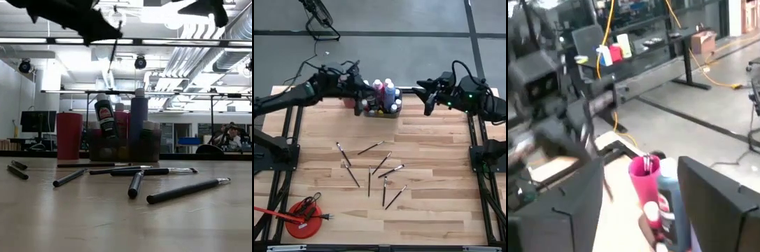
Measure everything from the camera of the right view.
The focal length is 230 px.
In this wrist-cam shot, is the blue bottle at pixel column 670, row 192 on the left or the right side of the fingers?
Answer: right
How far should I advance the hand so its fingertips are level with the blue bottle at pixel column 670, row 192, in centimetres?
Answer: 22.6
